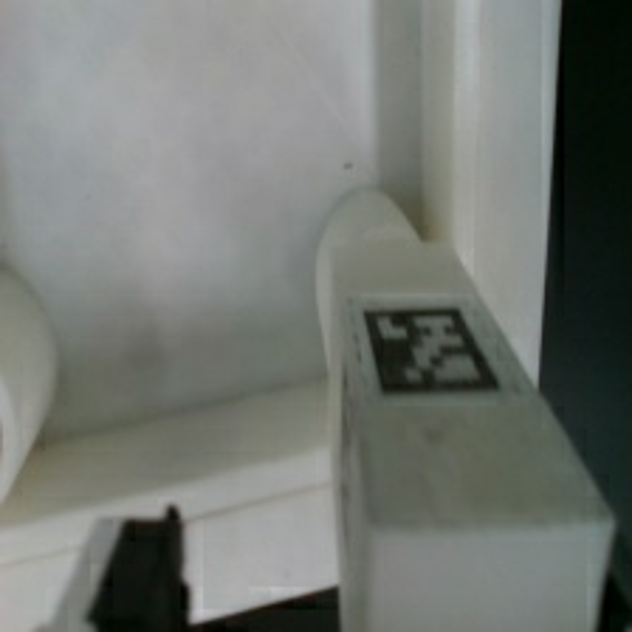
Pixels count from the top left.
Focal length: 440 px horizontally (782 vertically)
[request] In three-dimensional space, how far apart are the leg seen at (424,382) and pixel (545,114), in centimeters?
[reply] 6.2 centimeters
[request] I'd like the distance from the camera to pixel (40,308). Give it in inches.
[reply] 5.4 inches
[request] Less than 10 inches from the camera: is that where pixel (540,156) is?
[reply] Yes
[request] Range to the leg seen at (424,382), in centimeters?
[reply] 8.1 centimeters
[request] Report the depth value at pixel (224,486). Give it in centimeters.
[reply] 12.7 centimeters
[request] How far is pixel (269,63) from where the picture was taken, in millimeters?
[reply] 129 millimeters
